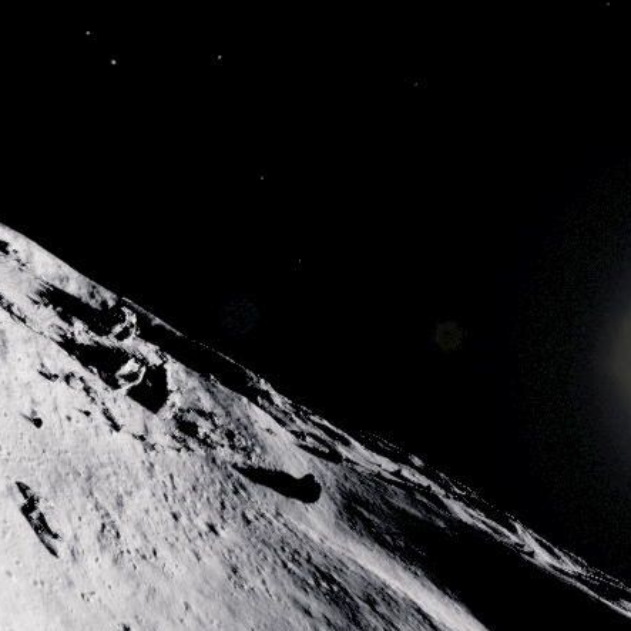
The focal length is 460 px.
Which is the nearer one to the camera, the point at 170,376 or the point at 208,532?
the point at 208,532

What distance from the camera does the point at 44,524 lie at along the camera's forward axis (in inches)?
676

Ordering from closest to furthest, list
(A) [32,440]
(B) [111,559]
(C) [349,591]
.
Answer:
1. (B) [111,559]
2. (A) [32,440]
3. (C) [349,591]

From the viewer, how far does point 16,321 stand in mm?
33976

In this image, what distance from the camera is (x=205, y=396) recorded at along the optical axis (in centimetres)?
5769

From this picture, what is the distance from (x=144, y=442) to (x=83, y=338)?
1316 cm

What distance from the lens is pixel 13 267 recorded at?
44.4 m

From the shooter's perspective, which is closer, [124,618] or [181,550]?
[124,618]

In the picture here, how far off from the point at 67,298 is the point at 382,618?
131ft

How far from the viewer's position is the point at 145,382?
147 ft

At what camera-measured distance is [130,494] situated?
2661 centimetres

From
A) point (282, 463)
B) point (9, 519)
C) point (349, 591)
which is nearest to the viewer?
point (9, 519)

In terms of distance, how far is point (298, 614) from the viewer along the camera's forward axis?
24888mm

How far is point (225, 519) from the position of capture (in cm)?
3317

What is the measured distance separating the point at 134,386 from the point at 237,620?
85.4 feet

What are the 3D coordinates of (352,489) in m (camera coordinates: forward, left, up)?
(66.63, -5.73, -26.02)

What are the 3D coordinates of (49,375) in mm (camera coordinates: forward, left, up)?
(31418, 17130, -4034)

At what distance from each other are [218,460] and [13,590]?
106ft

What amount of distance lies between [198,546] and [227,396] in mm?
38960

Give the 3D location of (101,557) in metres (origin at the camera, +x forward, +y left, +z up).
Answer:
(18.83, 8.42, -9.74)

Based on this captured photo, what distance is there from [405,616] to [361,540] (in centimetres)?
1801

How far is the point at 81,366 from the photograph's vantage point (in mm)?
38310

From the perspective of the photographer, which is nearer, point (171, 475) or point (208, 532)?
point (208, 532)
